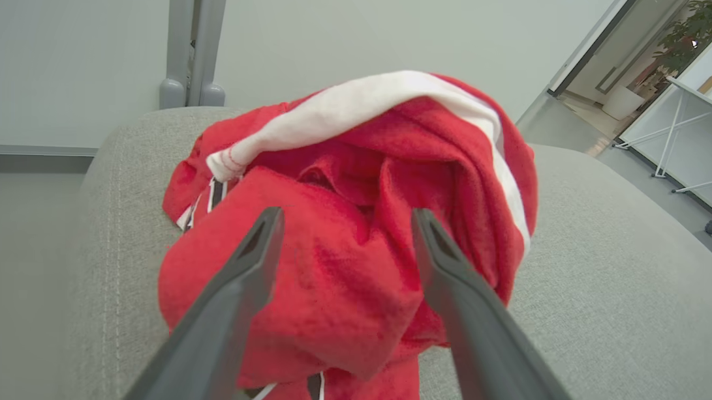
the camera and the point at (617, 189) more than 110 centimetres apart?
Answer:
no
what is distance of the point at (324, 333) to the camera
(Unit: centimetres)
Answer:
11.4 centimetres
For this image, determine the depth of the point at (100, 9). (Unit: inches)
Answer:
16.2 inches
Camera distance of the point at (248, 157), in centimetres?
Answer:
14.5 centimetres
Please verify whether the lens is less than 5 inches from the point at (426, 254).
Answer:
yes
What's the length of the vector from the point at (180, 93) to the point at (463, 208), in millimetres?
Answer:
571 millimetres
